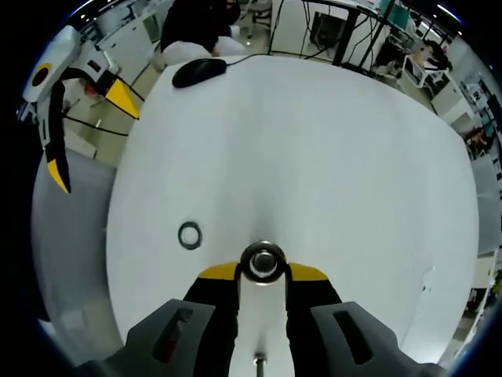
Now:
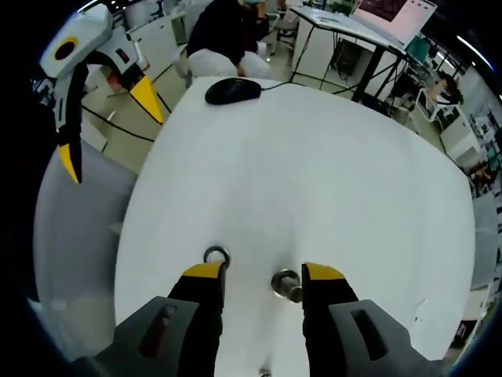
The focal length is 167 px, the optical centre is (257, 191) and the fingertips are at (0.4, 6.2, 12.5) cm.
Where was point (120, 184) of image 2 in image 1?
[101, 179]
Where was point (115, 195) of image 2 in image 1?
[97, 191]
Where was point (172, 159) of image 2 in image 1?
[146, 146]
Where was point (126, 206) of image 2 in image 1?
[109, 200]
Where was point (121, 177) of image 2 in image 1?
[102, 173]
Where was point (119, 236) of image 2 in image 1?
[106, 232]
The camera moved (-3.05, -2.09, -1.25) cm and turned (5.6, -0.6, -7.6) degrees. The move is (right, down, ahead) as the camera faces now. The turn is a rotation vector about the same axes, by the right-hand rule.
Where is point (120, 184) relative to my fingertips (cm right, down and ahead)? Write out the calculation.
In image 1: (101, 179)
Lens distortion: too large to triangulate
Depth ≈ 21.0 cm
Right of the camera ≈ -23.0 cm
Down from the camera ≈ -1.3 cm
From the fingertips = (right, down, depth) − fingertips = (-23.0, -1.3, 21.0) − (0.4, 6.2, 12.5) = (-23.4, -7.5, 8.5) cm
Between the fingers? no
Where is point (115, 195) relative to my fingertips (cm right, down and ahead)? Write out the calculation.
In image 1: (97, 191)
Lens distortion: too large to triangulate
Depth ≈ 20.4 cm
Right of the camera ≈ -23.7 cm
Down from the camera ≈ 0.5 cm
From the fingertips = (right, down, depth) − fingertips = (-23.7, 0.5, 20.4) − (0.4, 6.2, 12.5) = (-24.1, -5.7, 7.9) cm
Between the fingers? no
